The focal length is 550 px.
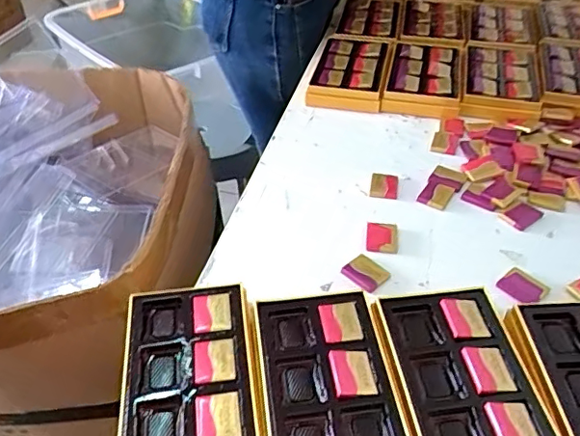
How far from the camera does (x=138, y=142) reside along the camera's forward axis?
0.972 m

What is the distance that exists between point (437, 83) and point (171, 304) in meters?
0.516

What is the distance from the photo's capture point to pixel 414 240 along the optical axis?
595mm

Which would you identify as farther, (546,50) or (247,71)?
(247,71)

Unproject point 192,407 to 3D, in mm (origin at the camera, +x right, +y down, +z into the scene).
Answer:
(-73, 141, 413)

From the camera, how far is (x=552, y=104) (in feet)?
2.498

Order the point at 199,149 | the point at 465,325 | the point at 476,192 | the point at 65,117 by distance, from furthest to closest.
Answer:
the point at 199,149
the point at 65,117
the point at 476,192
the point at 465,325

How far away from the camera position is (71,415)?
705mm

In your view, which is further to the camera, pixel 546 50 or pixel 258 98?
pixel 258 98

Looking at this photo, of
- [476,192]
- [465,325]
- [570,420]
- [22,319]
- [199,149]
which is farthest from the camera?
[199,149]

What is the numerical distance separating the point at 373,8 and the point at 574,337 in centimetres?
70.4

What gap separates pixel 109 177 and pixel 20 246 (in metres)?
0.162

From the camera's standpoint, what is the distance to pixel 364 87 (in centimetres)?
78.1

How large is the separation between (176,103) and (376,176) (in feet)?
1.288

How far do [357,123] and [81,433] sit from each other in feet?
1.884

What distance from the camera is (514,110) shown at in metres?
0.753

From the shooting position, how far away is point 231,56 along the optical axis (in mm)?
972

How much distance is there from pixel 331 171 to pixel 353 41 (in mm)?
315

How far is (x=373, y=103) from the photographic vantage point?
0.782m

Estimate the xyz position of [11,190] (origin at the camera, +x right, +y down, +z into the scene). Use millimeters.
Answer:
(-402, -40, 797)

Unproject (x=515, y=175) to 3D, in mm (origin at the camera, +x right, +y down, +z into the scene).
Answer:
(271, -51, 663)

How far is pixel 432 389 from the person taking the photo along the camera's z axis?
17.12 inches

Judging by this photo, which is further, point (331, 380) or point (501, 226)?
point (501, 226)
